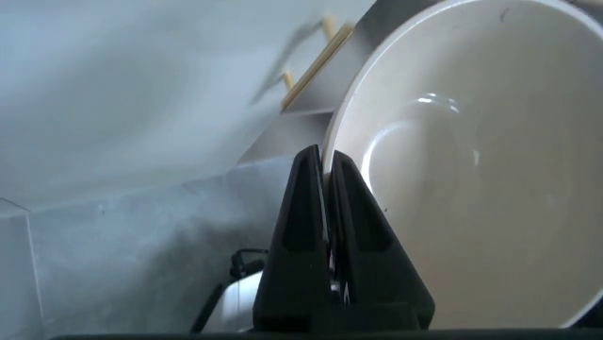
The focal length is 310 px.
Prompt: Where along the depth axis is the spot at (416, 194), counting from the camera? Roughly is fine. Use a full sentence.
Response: In this image, the depth of the spot at (416, 194) is roughly 7 inches.

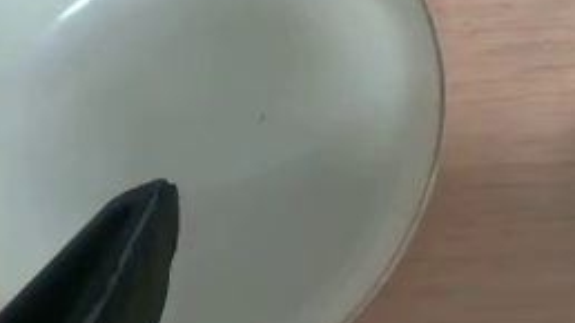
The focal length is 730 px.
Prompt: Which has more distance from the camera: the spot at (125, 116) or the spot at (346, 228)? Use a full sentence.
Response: From the camera's viewpoint, the farther of the spot at (346, 228) and the spot at (125, 116) is the spot at (125, 116).

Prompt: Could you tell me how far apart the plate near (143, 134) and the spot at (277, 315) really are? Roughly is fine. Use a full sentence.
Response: The distance from the plate near (143, 134) to the spot at (277, 315) is 3 inches.

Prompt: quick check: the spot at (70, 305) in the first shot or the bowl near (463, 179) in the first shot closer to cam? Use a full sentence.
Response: Of the spot at (70, 305) in the first shot and the bowl near (463, 179) in the first shot, the shallower in depth is the bowl near (463, 179) in the first shot.

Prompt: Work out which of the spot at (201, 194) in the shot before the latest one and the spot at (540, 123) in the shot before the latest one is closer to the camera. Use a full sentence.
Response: Looking at the spot at (201, 194) in the shot before the latest one and the spot at (540, 123) in the shot before the latest one, the camera sits closer to the spot at (540, 123) in the shot before the latest one.

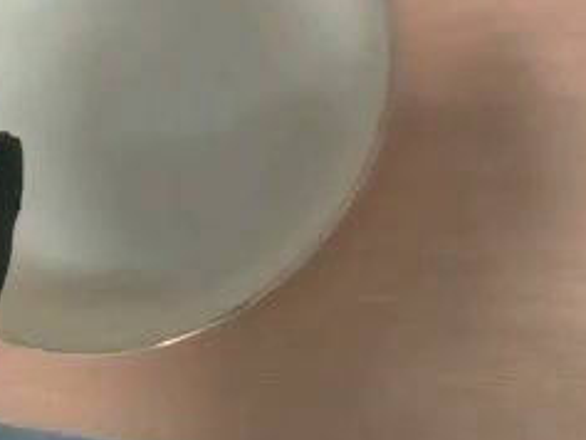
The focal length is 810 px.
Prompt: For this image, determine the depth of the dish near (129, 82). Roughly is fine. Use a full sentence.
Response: As far as I can tell, the dish near (129, 82) is 9 inches from the camera.

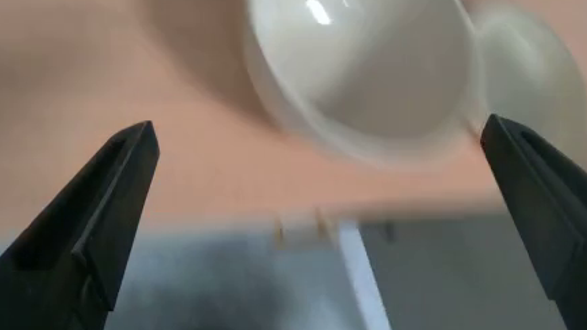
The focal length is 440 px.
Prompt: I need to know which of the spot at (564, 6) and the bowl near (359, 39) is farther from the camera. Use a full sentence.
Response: Of the spot at (564, 6) and the bowl near (359, 39), the camera is farther from the spot at (564, 6).

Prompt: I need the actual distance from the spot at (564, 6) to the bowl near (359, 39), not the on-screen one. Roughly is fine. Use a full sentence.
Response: A string stretched from the spot at (564, 6) to the bowl near (359, 39) would measure 12 inches.

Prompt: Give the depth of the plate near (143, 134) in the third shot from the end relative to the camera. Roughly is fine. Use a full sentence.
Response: The photo places the plate near (143, 134) in the third shot from the end at a depth of 8 inches.

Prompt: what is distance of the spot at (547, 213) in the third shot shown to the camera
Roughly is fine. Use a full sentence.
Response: From where the picture was taken, the spot at (547, 213) in the third shot shown is about 8 inches away.

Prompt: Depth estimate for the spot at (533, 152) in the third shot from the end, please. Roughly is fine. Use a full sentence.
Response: Seen from the camera, the spot at (533, 152) in the third shot from the end lies at a depth of 7 inches.

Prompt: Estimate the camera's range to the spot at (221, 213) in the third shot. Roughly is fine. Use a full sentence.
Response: From where the picture was taken, the spot at (221, 213) in the third shot is about 8 inches away.

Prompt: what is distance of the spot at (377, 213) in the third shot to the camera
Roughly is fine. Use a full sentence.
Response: The z-distance from the camera to the spot at (377, 213) in the third shot is 8 inches.

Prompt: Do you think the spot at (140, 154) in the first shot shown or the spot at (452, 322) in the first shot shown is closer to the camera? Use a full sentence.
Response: Looking at the spot at (140, 154) in the first shot shown and the spot at (452, 322) in the first shot shown, what sits nearer the lens is the spot at (452, 322) in the first shot shown.

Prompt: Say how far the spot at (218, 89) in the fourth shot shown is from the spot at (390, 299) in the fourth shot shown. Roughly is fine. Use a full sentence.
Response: In the real scene, the spot at (218, 89) in the fourth shot shown and the spot at (390, 299) in the fourth shot shown are separated by 34 inches, point to point.

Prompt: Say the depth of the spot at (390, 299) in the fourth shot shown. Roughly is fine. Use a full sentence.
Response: The distance from the camera to the spot at (390, 299) in the fourth shot shown comes out to 39 inches.

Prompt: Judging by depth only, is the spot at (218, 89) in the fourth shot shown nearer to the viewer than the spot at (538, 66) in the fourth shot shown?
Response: yes

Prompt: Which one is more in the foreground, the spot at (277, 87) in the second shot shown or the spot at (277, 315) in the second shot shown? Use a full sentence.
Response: The nearer to the camera, of the spot at (277, 87) in the second shot shown and the spot at (277, 315) in the second shot shown, is the spot at (277, 315) in the second shot shown.

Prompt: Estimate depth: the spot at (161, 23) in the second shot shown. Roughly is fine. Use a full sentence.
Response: The camera sees the spot at (161, 23) in the second shot shown at a depth of 9 inches.

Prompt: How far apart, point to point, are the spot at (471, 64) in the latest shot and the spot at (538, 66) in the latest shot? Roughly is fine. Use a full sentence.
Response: The spot at (471, 64) in the latest shot and the spot at (538, 66) in the latest shot sit about 7 inches from each other.

